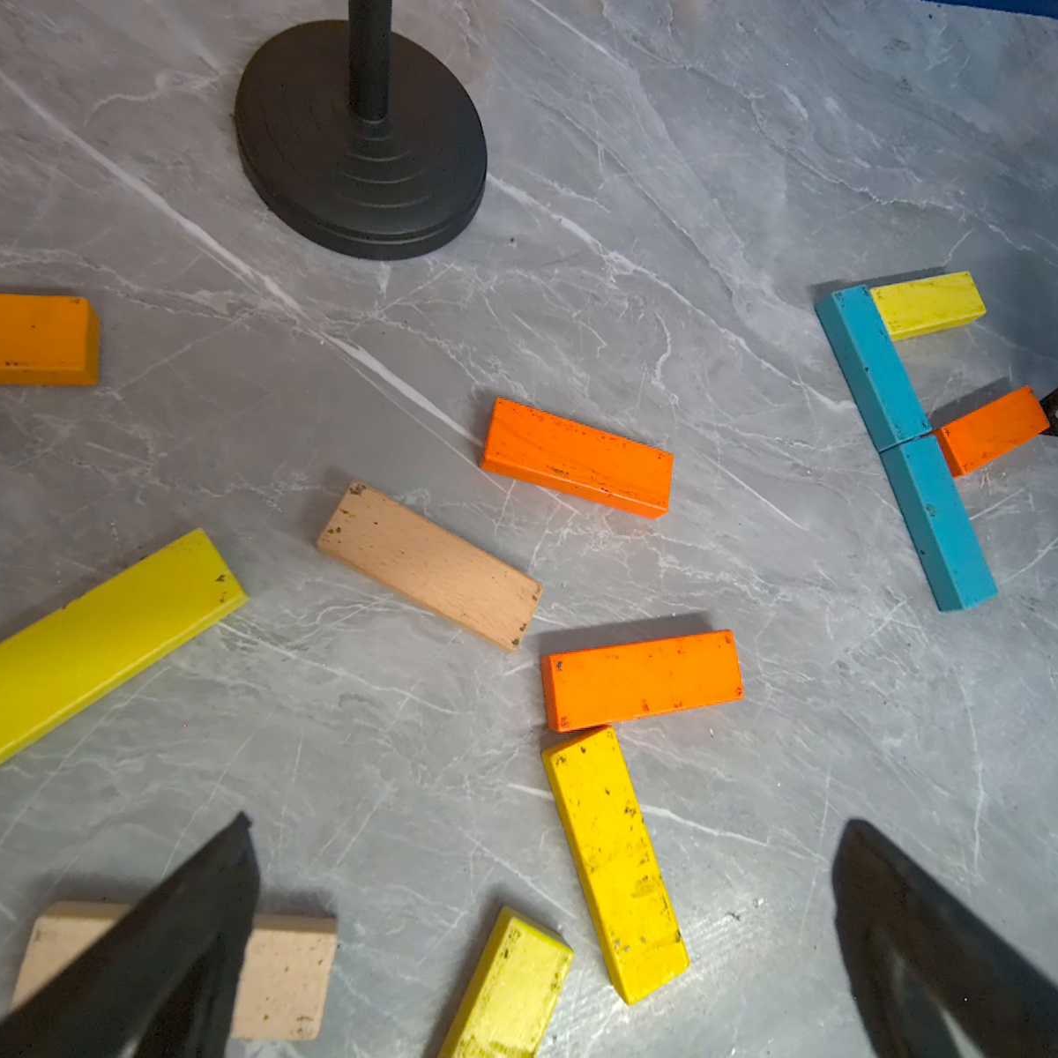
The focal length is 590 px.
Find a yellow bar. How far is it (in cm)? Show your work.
Position in the image: (8, 696)
Opposite edges: (61, 608), (111, 689)
Apparent size = sqrt((111 - 61)^2 + (689 - 608)^2) = 95 px
Actual size ≈ 3.0 cm
Depth = focal length * actual size / apparent size = 590 * 3.0 / 95 = 18.6 cm
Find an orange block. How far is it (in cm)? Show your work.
Position in the image: (543, 450)
Opposite edges: (489, 433), (670, 485)
Apparent size = sqrt((670 - 489)^2 + (485 - 433)^2) = 188 px
Actual size ≈ 8.7 cm
Depth = focal length * actual size / apparent size = 590 * 8.7 / 188 = 27.3 cm
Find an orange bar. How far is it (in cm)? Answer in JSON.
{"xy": [1007, 424], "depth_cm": 36.1}
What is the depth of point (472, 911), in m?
0.227
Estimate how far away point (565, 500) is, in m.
0.278
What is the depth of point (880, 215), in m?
0.393
